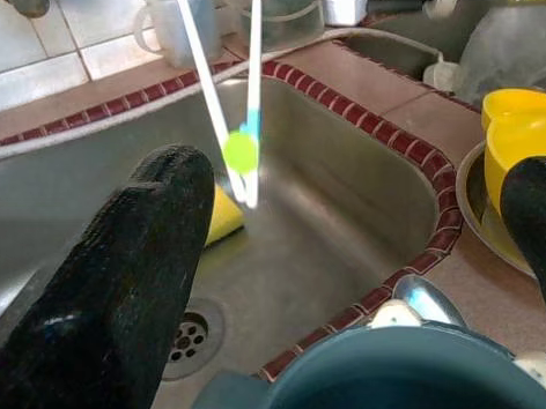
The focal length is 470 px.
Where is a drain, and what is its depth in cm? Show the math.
Position in the image: (198, 341)
Opposite edges: (186, 376), (211, 300)
Size in the image = √((211 − 186)² + (376 − 300)²) = 80 px
Physical size ≈ 7.1 cm
Distance from the camera = focal length × physical size / size in the image = 470 × 7.1 / 80 = 41.7 cm
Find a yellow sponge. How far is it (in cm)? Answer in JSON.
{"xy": [226, 221], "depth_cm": 50.3}
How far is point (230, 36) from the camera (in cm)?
52.6
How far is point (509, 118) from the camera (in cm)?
28.8
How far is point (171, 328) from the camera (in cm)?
7.9
